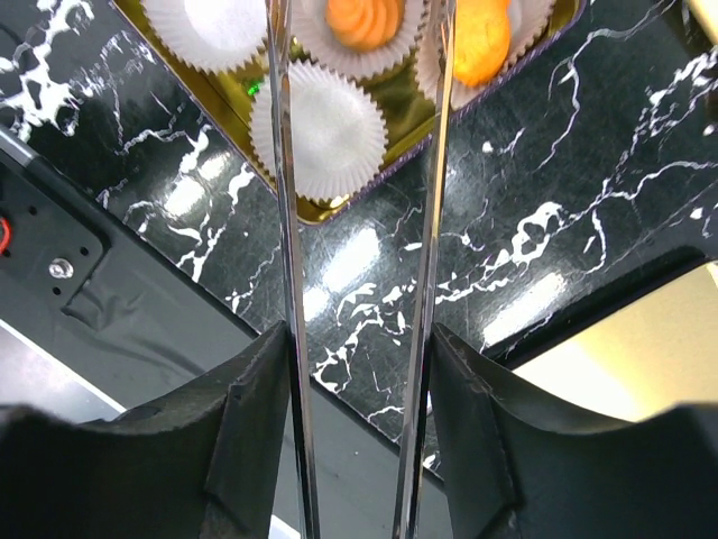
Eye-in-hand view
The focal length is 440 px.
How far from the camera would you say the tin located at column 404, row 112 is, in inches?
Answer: 9.3in
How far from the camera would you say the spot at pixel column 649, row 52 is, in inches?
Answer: 9.4in
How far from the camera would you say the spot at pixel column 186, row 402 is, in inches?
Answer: 3.2in
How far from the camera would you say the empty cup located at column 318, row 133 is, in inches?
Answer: 9.2in
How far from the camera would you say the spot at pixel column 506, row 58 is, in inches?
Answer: 8.6in
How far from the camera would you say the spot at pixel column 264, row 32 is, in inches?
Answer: 8.6in
